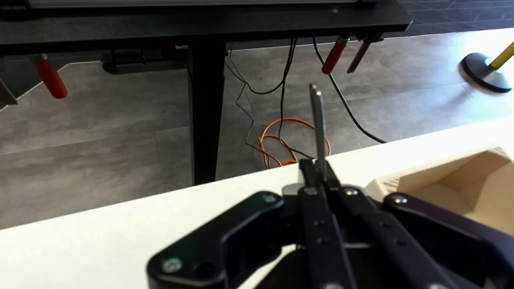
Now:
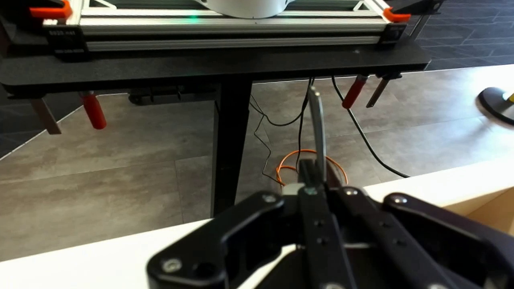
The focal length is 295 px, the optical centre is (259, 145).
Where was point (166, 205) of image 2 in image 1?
[148, 177]
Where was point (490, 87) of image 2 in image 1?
[473, 53]
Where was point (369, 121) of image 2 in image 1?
[352, 89]
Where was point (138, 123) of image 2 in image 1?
[114, 93]
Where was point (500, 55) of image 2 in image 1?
[485, 20]
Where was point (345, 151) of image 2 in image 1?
[328, 119]
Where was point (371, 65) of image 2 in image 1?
[350, 25]
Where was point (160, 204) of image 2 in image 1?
[141, 176]
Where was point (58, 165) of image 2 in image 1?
[30, 139]
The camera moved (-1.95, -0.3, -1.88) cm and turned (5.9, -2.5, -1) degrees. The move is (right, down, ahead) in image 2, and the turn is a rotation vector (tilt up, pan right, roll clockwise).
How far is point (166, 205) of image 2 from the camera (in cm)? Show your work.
Match in image 1: (148, 177)
Lens distortion: small
Without the rotation = (148, 177) rotated by (-5.9, 2.5, 1) degrees = (160, 206)
Parallax in x = 160 - 166 = -6 px, too small to triangulate
Depth ≈ 115.1 cm
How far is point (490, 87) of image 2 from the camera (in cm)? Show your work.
Match in image 1: (473, 53)
Lens distortion: small
Without the rotation = (473, 53) rotated by (-5.9, 2.5, 1) degrees = (489, 87)
Parallax in x = 489 - 490 = -1 px, too small to triangulate
Depth ≈ 193.9 cm
